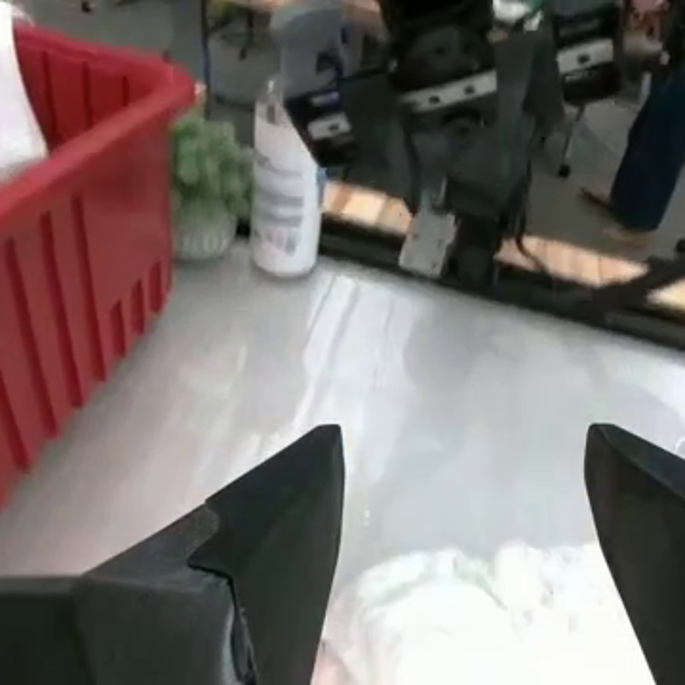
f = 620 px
Q: Next target the towel at x=497, y=590: what gripper-frame move gets the fingertips there (cm)? Number only. Positive means left and down and forward.
A: [-4.7, 22.3, 22.0]
